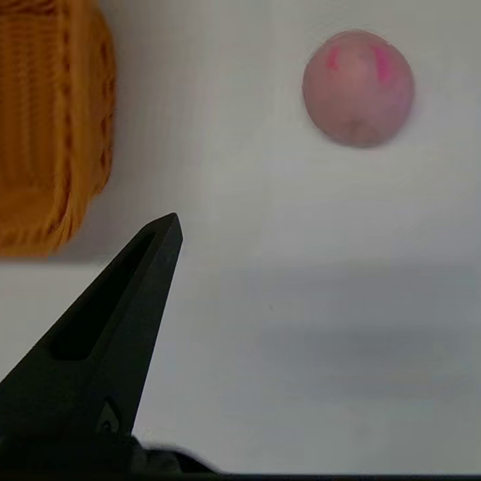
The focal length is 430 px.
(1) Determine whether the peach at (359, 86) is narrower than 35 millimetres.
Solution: No
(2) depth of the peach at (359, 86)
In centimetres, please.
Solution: Its depth is about 24.6 centimetres.
